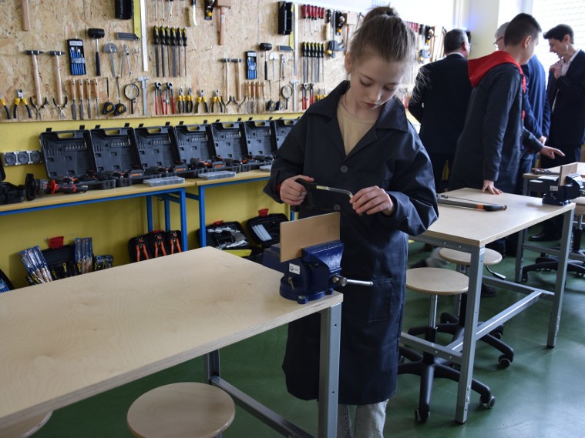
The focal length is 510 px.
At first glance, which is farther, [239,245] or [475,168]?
[239,245]

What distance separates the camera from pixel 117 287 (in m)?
1.33

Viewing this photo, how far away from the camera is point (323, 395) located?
1.28 meters

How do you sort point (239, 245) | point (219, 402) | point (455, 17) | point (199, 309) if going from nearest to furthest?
point (199, 309), point (219, 402), point (239, 245), point (455, 17)

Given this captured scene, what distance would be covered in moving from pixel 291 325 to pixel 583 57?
3.83 meters

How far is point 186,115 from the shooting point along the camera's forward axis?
3716 mm

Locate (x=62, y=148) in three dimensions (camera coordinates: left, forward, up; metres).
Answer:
(1.40, 3.16, 0.43)

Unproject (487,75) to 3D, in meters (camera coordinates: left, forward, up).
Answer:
(-1.03, 2.70, 0.76)

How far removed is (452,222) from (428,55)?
12.2 ft

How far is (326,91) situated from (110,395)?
319cm

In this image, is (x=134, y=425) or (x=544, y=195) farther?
(x=544, y=195)

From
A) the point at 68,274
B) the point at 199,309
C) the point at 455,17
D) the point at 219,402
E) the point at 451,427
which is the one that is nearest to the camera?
the point at 199,309

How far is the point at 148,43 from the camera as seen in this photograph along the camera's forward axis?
3.48 m

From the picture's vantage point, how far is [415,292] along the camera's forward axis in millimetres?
3433

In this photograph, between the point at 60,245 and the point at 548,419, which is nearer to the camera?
the point at 548,419

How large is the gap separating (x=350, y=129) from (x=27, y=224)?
2.51 metres

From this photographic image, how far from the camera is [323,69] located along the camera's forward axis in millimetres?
4472

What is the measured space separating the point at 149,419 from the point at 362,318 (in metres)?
0.61

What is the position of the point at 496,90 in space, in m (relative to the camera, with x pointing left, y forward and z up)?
(-1.06, 2.64, 0.67)

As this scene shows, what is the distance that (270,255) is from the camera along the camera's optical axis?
146 centimetres

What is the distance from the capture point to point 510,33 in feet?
9.14

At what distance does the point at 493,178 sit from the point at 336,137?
1612 millimetres

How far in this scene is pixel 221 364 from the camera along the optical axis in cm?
247
